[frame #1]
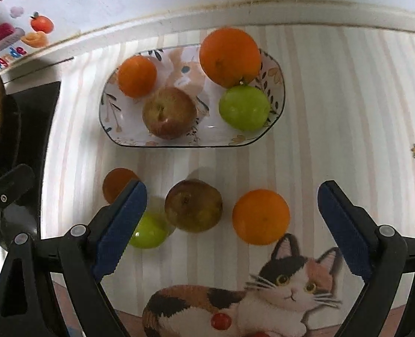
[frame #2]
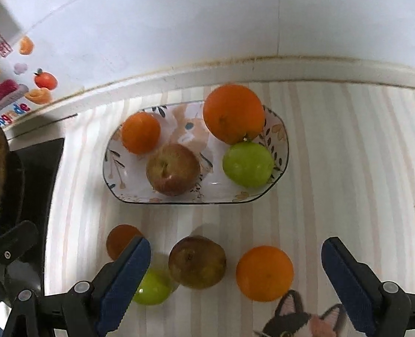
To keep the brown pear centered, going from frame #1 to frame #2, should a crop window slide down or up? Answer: down
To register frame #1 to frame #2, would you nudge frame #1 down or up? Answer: down
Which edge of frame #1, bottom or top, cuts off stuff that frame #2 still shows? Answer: top
